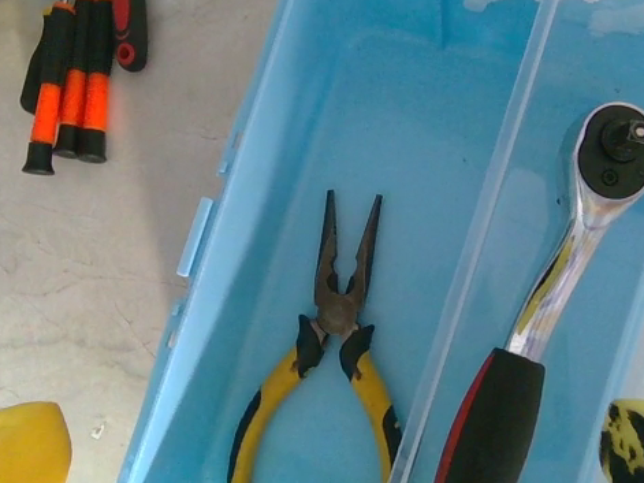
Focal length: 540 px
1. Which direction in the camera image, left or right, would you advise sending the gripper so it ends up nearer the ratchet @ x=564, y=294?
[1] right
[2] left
[1]
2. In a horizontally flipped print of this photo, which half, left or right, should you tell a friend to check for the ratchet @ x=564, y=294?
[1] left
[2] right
[1]
